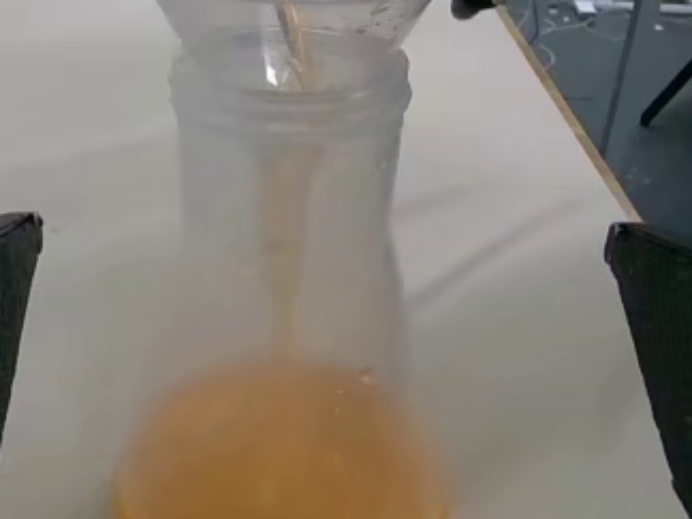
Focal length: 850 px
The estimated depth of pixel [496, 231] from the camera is 356 mm.
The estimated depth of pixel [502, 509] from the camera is 235 mm.
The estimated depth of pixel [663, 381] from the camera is 94 mm.
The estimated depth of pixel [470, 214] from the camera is 366 mm.
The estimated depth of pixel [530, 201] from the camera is 381 mm.
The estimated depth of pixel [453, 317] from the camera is 304 mm.
